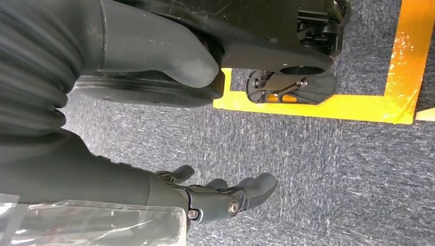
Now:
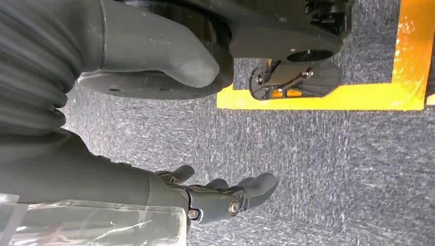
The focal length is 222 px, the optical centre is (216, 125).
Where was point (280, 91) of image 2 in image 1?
[275, 96]
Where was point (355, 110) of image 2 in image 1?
[347, 120]
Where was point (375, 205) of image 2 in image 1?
[359, 213]
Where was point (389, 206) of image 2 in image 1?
[372, 215]
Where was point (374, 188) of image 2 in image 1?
[359, 197]
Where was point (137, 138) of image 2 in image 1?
[133, 131]
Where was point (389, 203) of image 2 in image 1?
[373, 212]
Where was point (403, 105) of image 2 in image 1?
[394, 119]
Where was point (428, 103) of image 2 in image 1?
[417, 119]
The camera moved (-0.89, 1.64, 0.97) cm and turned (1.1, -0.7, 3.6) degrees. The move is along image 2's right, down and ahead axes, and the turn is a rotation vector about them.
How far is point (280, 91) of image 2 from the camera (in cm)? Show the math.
Match in image 1: (275, 96)
Lens distortion: small
Without the rotation = (275, 96) rotated by (-1.1, 0.7, -3.6) degrees = (276, 97)
Disparity in y = 97 - 91 = 6 px, too small to triangulate
Estimated depth ~ 75.0 cm
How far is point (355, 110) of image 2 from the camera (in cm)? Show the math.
Match in image 1: (347, 120)
Lens distortion: small
Without the rotation = (347, 120) rotated by (-1.1, 0.7, -3.6) degrees = (350, 116)
Disparity in y = 116 - 110 = 6 px, too small to triangulate
Estimated depth ~ 66.1 cm
